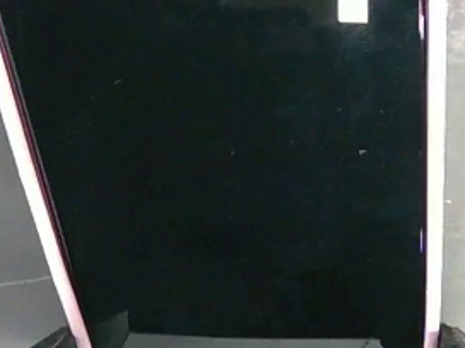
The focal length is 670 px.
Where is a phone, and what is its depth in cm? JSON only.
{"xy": [216, 45], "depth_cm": 11.0}
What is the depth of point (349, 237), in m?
0.126
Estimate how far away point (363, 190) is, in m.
0.122
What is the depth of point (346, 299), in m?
0.133
